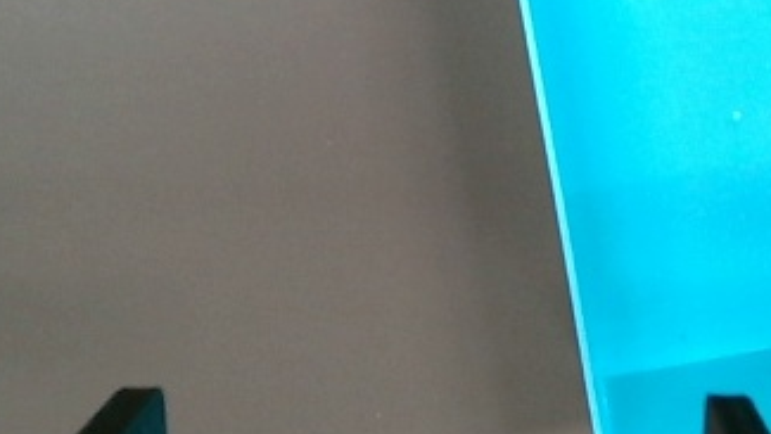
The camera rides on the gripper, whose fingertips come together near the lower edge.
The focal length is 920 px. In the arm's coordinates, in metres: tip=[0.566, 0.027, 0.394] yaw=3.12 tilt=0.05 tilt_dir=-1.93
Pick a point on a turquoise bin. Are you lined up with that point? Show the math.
Turquoise bin: at (765, 5)
Going straight down, the gripper lands at: (470, 132)
Gap right in the picture: about 0.179 m
Gap up in the picture: about 0.074 m
Picture right, in the arm's axes = (cos(yaw), sin(yaw)) = (cos(3.12), sin(3.12)) = (-1.000, 0.022)
Picture up, in the arm's axes = (-sin(yaw), cos(yaw)) = (-0.022, -1.000)
Move = gap right * picture right + gap up * picture up = 0.179 * (-1.000, 0.022) + 0.074 * (-0.022, -1.000) = (-0.181, -0.070) m
Target = tip + move = (0.566, 0.027) + (-0.181, -0.070) = (0.385, -0.043) m
Distance to move = sqrt((-0.181)^2 + (-0.070)^2) = 0.194 m
Lined up (within 0.02 m)? 0.194 >= 0.02, so no
